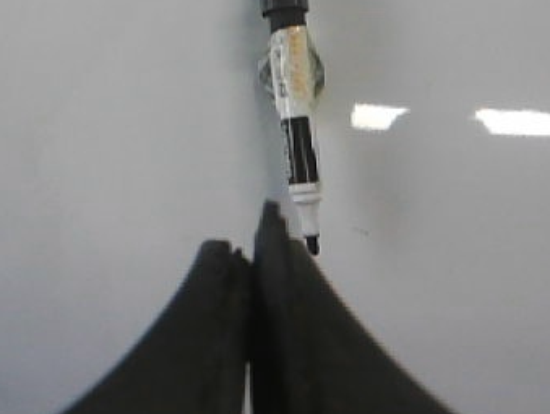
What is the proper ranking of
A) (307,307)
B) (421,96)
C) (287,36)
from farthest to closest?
(421,96) > (287,36) > (307,307)

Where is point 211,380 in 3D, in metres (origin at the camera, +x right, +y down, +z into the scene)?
(-0.007, 0.018, 0.084)

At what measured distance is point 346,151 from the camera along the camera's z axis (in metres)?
0.36

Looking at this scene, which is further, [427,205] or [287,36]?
[427,205]

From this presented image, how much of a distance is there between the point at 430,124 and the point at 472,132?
0.063 feet

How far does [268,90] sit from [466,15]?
3.85 inches

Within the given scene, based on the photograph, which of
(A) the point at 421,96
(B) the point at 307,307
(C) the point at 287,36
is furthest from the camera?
(A) the point at 421,96

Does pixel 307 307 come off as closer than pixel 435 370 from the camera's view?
Yes

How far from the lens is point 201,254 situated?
0.12 metres

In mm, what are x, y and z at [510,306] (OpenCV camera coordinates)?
(104, 43, 364)

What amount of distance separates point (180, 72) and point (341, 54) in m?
0.07

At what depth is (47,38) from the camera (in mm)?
366

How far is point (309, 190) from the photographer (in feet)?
1.11

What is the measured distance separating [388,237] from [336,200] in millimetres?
29

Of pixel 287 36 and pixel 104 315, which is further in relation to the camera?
pixel 104 315

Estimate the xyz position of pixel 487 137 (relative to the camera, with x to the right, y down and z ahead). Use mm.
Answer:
(97, -32, 363)

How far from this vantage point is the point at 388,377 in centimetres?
8.6

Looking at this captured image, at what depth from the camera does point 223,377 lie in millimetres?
87

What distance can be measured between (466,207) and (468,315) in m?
0.05

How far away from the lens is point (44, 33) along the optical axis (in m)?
0.37

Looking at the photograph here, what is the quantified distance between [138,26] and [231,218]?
100 mm

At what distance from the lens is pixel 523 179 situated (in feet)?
1.19

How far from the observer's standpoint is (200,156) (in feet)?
1.20
